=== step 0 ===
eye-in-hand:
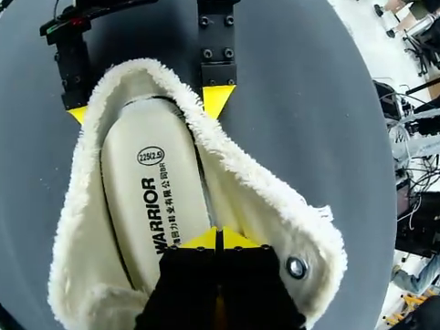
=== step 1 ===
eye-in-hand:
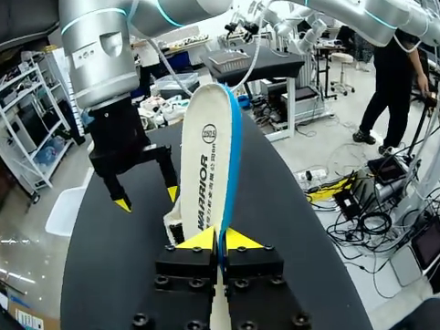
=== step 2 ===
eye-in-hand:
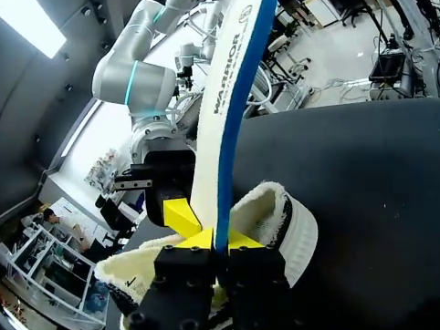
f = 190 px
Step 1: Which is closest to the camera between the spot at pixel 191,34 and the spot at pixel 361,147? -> spot at pixel 361,147
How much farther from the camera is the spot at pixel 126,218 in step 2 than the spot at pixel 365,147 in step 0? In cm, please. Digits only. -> 277.4
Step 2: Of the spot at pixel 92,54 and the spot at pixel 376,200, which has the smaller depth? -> spot at pixel 376,200
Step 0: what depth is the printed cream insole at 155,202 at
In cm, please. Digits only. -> 10.9
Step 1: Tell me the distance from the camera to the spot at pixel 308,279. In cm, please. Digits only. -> 28.2
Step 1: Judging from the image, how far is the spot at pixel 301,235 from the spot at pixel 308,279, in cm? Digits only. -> 9.8
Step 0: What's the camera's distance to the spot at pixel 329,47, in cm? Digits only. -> 16.5
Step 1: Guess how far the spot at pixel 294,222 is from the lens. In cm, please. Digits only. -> 37.9
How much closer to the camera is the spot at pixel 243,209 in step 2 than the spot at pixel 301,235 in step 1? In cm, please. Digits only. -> 17.9
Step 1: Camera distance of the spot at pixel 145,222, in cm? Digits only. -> 45.9
